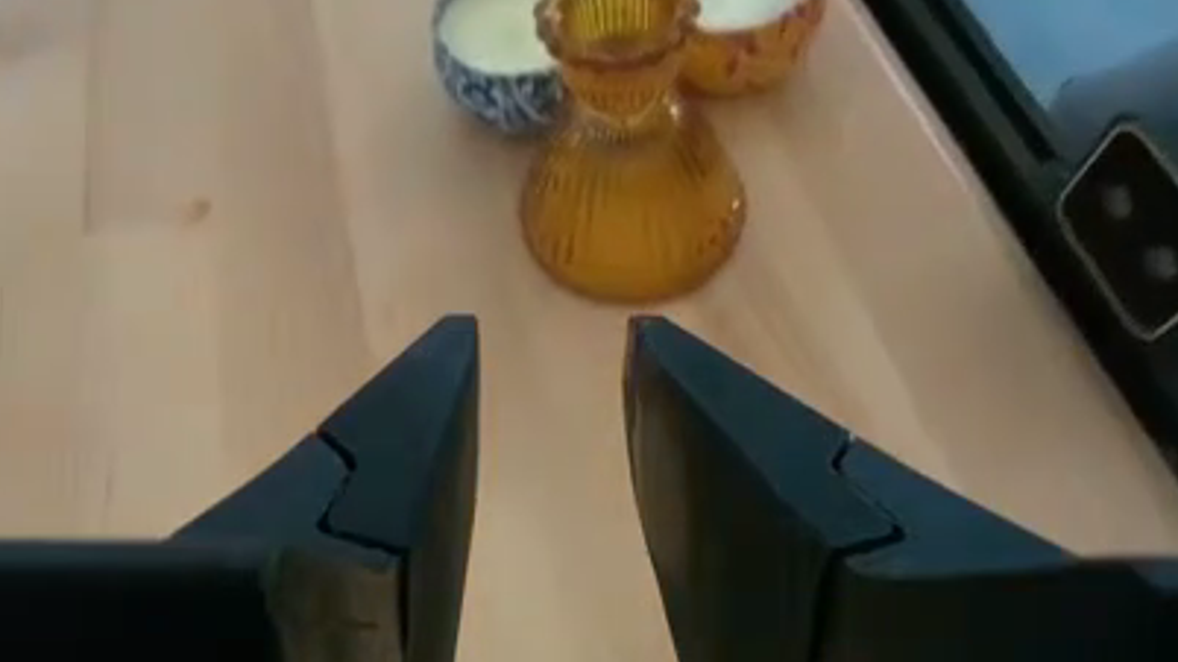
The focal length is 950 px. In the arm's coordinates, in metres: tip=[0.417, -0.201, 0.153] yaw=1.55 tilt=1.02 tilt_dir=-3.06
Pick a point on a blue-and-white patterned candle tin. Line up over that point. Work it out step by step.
Blue-and-white patterned candle tin: pixel (493, 60)
Where the gripper would land: (608, 653)
Error right in the image ~ -0.020 m
Error up in the image ~ 0.169 m
Image right, in the arm's axes = (cos(yaw), sin(yaw)) = (cos(1.55), sin(1.55)) = (0.021, 1.000)
Image up, in the arm's axes = (-sin(yaw), cos(yaw)) = (-1.000, 0.021)
Move = error right * image right + error up * image up = -0.020 * (0.021, 1.000) + 0.169 * (-1.000, 0.021) = (-0.169, -0.016) m
Target = tip + move = (0.417, -0.201) + (-0.169, -0.016) = (0.248, -0.217) m
Length of the move = sqrt((-0.169)**2 + (-0.016)**2) = 0.170 m
Lined up before the move (within 0.02 m)? 0.170 >= 0.02, so no
